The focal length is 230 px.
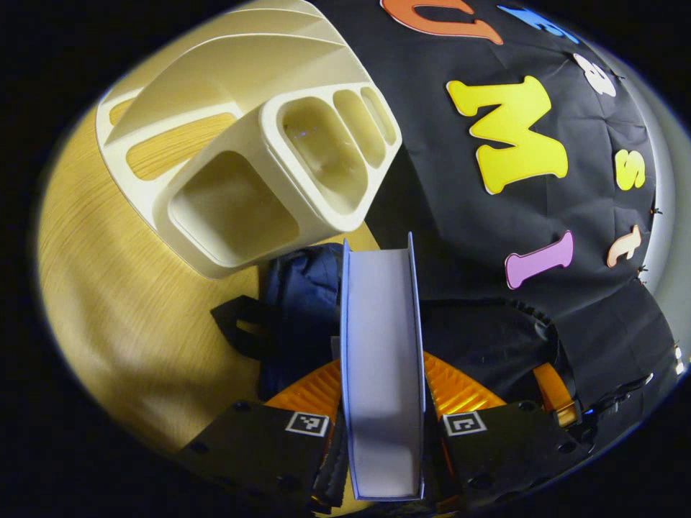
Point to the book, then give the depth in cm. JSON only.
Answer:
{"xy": [383, 360], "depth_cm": 10.0}

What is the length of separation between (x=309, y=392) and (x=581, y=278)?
102.0 centimetres

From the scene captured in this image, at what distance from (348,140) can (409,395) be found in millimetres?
176

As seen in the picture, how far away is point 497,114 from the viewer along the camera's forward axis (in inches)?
13.34

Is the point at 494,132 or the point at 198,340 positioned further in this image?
the point at 494,132

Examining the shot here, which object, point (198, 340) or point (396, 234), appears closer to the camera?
point (198, 340)

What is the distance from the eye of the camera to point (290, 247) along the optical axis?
0.145 meters

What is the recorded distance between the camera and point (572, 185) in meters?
0.373

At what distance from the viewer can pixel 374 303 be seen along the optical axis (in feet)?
0.386

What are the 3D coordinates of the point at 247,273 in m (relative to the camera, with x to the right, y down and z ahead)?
(-0.096, 0.015, 0.207)

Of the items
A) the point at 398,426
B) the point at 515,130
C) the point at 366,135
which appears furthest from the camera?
the point at 515,130

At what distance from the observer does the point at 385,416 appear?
0.083 m

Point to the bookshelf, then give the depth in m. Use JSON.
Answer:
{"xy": [249, 151], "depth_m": 0.091}

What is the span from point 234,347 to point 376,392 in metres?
0.133

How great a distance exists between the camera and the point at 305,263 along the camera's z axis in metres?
0.247

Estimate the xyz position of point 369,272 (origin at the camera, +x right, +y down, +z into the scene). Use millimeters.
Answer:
(14, 9, 129)

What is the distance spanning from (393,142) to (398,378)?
0.810 feet

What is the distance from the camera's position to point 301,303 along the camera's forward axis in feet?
0.735

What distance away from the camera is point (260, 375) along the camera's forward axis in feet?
0.563

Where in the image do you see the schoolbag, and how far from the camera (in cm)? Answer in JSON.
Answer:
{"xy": [303, 309], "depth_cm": 22.4}

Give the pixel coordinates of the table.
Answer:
(112,302)
